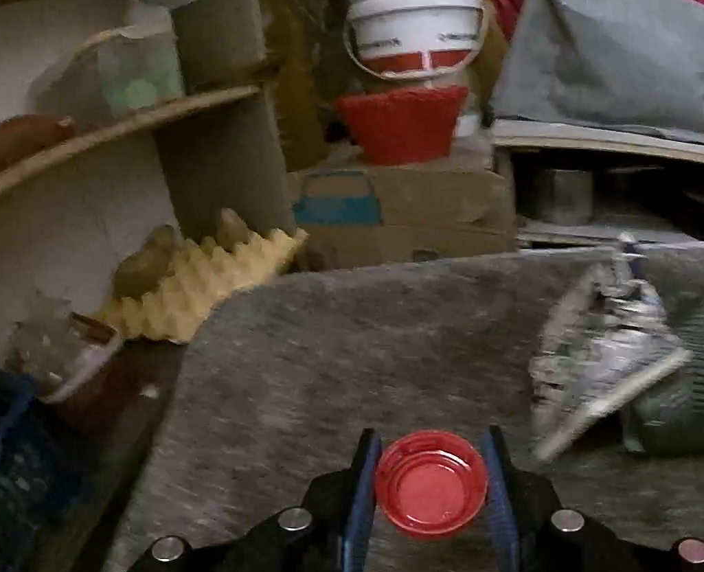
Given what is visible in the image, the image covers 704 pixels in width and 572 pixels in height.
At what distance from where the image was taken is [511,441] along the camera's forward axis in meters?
0.201

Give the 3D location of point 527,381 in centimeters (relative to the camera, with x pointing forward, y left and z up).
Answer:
(23.6, -10.5, -5.7)

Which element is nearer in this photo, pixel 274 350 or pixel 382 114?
pixel 274 350

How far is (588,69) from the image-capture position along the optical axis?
650mm

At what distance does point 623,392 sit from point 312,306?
0.248 meters

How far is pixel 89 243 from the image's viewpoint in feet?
1.991

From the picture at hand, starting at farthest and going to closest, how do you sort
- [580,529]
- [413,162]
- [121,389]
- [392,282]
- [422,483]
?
[413,162] > [121,389] > [392,282] > [422,483] > [580,529]

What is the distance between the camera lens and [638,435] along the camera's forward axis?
0.157m

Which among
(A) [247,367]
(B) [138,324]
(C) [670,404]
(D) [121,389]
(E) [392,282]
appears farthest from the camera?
(B) [138,324]

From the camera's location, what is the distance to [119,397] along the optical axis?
1.425ft

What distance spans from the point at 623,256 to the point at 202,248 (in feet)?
2.278

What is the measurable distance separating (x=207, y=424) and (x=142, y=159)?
0.635 metres

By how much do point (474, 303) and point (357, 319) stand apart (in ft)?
0.291

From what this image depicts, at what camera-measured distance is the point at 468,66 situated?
81.2 centimetres

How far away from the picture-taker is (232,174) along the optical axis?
0.711 metres

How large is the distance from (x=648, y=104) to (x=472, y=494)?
0.830 m

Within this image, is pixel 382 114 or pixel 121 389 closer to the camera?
pixel 121 389

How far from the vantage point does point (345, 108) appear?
69.8cm

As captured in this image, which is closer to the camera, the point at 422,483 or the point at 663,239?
the point at 422,483

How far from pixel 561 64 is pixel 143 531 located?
942 mm

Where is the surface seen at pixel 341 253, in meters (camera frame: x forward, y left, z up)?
(0.741, 0.020, 0.056)

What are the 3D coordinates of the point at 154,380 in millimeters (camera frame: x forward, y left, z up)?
(481, 251, -108)

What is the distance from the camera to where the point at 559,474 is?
0.176 metres
